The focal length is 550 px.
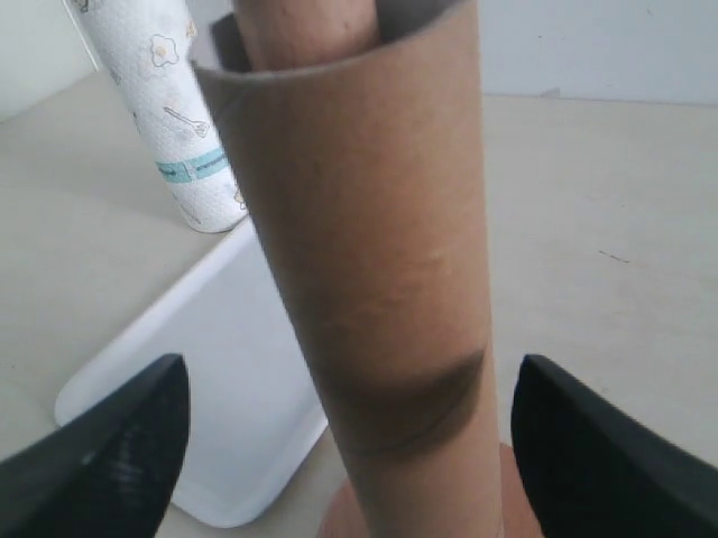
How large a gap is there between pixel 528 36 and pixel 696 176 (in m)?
0.230

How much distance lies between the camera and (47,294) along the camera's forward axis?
0.515m

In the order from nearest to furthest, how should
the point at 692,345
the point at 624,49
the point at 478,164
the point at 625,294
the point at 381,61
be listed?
the point at 381,61 → the point at 478,164 → the point at 692,345 → the point at 625,294 → the point at 624,49

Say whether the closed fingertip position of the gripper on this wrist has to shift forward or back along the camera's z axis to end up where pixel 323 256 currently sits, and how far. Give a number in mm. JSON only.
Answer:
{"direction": "back", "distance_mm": 19}

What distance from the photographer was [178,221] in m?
0.563

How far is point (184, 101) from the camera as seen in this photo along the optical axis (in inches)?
17.85

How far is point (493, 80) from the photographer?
63.9 centimetres

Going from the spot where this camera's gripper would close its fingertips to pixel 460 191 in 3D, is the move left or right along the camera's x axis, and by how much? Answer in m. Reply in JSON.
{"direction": "right", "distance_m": 0.019}

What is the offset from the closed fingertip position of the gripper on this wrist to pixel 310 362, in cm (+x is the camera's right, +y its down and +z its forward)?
(-1.1, -0.3, 1.4)

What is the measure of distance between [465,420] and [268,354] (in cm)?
27.8

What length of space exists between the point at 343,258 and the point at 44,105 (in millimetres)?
1015

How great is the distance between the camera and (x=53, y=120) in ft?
2.869

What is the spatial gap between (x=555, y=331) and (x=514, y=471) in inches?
4.43

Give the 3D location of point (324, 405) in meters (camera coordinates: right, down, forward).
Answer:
(-0.009, 0.042, 0.145)

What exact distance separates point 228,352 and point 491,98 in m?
0.430

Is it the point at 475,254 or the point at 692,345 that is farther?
the point at 692,345

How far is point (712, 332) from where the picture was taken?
0.338 meters

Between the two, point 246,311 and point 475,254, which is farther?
point 246,311

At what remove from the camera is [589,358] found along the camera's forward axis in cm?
34.2

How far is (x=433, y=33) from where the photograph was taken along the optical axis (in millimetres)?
82

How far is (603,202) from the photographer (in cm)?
45.6

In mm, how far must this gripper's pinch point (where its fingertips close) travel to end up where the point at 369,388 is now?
5

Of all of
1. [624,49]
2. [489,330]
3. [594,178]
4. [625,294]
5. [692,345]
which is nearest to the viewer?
[489,330]

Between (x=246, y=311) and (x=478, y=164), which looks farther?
(x=246, y=311)

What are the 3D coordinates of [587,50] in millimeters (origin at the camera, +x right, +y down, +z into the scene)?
(233, -197, 566)

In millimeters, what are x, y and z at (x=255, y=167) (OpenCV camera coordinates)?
(-17, -13, 95)

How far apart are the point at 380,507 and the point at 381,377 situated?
6.3cm
